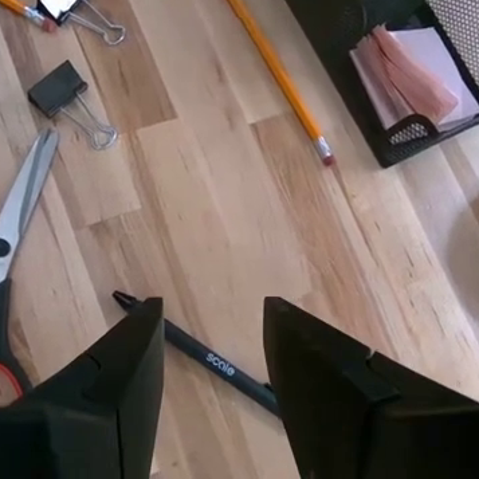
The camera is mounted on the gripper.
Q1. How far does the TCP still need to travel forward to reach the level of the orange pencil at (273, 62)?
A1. ~9.0 inches

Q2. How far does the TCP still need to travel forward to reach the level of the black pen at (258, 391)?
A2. ~4.2 inches

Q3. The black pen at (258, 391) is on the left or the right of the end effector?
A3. Right

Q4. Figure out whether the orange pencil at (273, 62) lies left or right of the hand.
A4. Right

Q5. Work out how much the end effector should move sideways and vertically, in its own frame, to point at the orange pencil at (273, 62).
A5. Right by 2.1 inches / up by 2.5 inches

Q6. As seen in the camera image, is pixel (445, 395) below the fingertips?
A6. Yes

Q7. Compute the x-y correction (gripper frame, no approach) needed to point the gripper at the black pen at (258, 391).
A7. Right by 1.4 inches / down by 4.5 inches

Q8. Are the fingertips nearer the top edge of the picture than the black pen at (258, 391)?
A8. Yes

